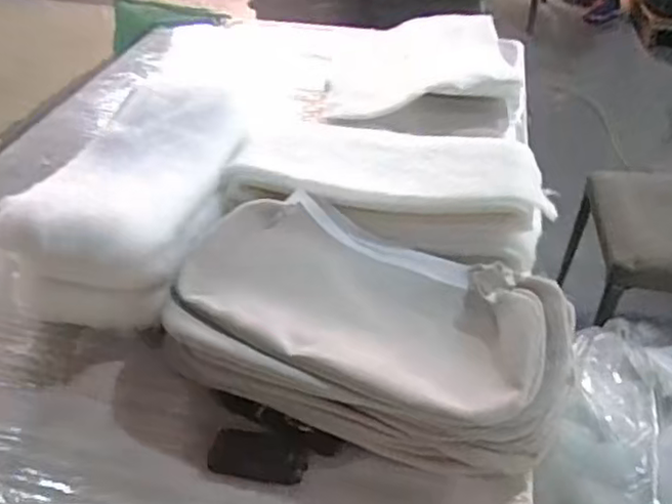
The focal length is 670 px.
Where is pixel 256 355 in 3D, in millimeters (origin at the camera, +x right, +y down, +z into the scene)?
(-86, 112, 724)

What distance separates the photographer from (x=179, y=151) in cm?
101.9

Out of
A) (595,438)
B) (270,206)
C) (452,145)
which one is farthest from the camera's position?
(595,438)

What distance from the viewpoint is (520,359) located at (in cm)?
72.1

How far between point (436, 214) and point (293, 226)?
0.688ft

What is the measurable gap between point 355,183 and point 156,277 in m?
0.33

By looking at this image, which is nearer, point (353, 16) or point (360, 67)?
point (360, 67)

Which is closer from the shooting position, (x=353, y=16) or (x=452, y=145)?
(x=452, y=145)

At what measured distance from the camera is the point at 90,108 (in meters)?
1.41

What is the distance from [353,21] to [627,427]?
163.9cm

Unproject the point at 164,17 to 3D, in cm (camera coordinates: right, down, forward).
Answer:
(-46.8, -63.8, 183.3)

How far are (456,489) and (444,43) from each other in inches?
45.75

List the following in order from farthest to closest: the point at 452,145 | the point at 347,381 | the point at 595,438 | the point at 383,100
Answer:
the point at 383,100
the point at 595,438
the point at 452,145
the point at 347,381

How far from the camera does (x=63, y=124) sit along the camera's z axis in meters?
1.35

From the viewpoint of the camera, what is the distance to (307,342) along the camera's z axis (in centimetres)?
75.9

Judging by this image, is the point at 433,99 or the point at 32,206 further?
the point at 433,99

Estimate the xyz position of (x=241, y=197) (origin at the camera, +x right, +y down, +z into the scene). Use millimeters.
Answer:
(-144, -83, 1023)

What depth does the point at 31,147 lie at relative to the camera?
4.264 feet

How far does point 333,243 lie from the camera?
0.94 m

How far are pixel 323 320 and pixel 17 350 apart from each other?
41.3 cm

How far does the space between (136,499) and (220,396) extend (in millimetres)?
153

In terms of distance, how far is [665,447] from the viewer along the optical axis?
4.021 feet

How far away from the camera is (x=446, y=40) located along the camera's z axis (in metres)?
1.61
